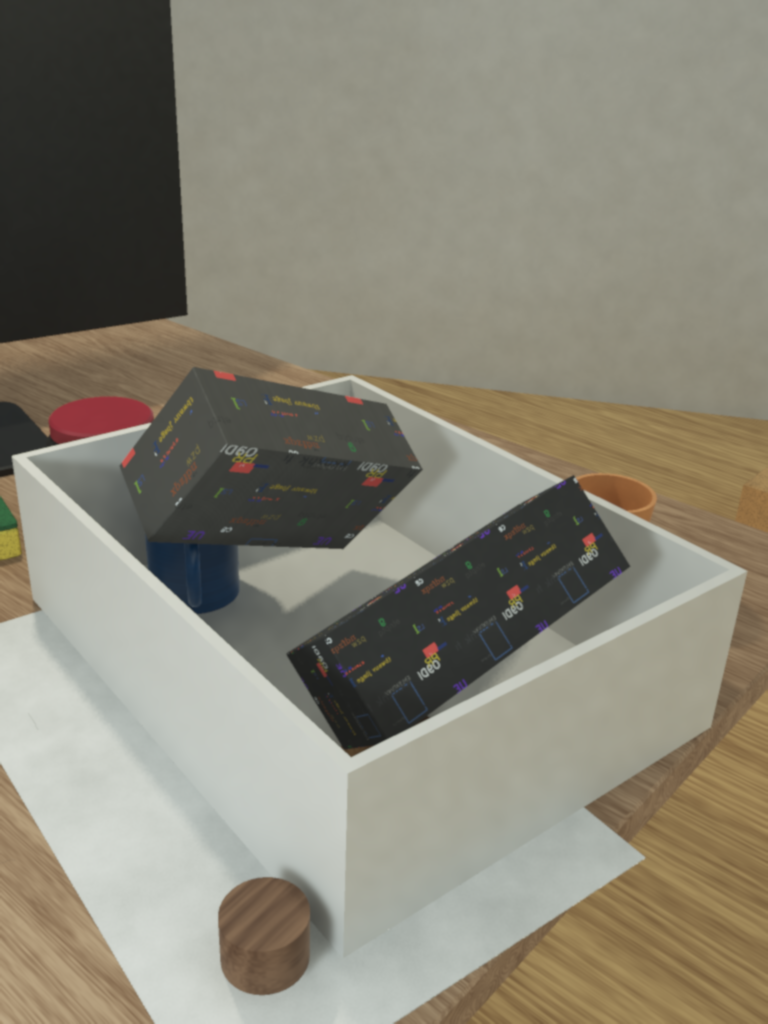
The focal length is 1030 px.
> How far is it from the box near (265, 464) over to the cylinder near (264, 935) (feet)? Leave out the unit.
0.9
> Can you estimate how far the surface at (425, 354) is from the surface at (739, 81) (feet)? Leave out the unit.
3.8
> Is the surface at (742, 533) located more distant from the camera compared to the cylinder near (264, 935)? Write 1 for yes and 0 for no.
1
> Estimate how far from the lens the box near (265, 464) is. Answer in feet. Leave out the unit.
2.1
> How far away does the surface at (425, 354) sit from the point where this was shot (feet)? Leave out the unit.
10.7
